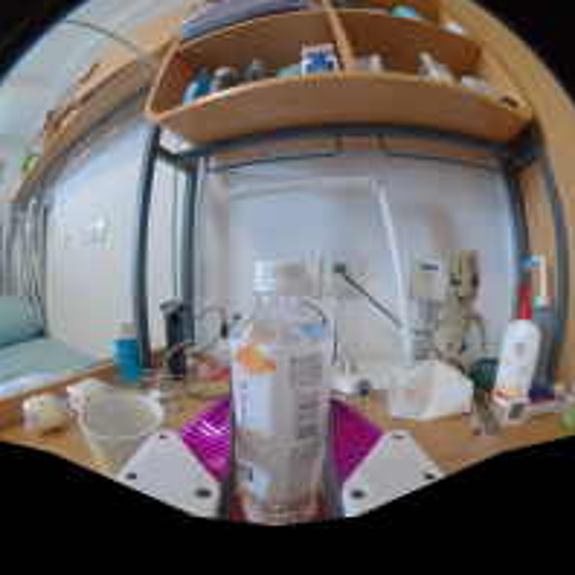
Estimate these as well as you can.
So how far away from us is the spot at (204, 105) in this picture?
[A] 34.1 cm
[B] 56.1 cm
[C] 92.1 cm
[A] 34.1 cm
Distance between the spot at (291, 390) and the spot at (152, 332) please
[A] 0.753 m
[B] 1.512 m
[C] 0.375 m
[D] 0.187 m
[A] 0.753 m
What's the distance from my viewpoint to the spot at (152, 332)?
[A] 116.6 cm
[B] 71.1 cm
[B] 71.1 cm
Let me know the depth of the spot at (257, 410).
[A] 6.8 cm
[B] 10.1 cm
[B] 10.1 cm
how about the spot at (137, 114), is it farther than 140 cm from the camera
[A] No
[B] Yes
[A] No
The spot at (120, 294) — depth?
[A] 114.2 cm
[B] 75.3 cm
[B] 75.3 cm
